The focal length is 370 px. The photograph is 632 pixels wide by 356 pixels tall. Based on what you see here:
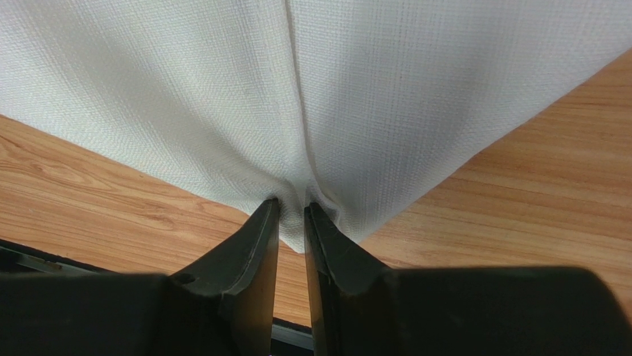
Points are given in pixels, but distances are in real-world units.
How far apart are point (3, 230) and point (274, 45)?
23.7cm

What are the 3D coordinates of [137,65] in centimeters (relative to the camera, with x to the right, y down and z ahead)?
(-6.0, -3.7, 11.8)

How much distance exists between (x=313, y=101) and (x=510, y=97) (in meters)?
0.055

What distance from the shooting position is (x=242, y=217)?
167 mm

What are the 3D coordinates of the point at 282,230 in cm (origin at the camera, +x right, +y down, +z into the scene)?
(-1.5, 2.2, 15.7)

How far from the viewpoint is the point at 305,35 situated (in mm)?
103

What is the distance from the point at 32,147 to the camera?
172 millimetres

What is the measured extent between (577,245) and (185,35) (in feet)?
0.498

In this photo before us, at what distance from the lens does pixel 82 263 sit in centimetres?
22.7

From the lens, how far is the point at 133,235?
19.6cm

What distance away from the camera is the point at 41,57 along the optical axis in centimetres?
12.3

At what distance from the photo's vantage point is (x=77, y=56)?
0.120 m

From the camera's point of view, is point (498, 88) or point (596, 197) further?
point (596, 197)

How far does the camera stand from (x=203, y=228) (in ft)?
0.584

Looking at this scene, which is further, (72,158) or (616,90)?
(72,158)

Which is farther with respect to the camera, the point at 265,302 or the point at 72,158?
the point at 72,158

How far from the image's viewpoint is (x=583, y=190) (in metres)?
0.123

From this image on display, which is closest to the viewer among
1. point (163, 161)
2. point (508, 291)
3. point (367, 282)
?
point (508, 291)

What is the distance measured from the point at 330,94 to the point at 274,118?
20 mm

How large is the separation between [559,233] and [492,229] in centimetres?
2.2

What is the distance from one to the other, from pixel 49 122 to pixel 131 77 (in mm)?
56

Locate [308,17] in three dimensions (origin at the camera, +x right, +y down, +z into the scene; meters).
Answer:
(-0.002, -0.044, 0.100)

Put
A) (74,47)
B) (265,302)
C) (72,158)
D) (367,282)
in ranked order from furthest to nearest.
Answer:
(72,158) → (74,47) → (265,302) → (367,282)
